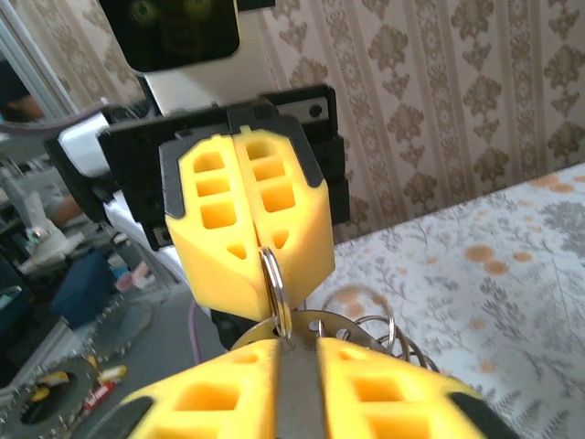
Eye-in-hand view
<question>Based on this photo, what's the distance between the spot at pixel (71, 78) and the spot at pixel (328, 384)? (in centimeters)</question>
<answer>71.3 cm.</answer>
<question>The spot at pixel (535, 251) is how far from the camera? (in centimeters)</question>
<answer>48.6 cm.</answer>
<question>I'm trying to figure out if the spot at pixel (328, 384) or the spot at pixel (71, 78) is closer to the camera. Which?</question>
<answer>The spot at pixel (328, 384).</answer>
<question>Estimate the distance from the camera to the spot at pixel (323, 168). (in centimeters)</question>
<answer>16.9 cm.</answer>
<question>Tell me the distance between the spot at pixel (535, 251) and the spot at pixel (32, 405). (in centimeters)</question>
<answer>79.0 cm.</answer>
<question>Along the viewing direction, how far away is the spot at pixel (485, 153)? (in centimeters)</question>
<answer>68.4 cm.</answer>
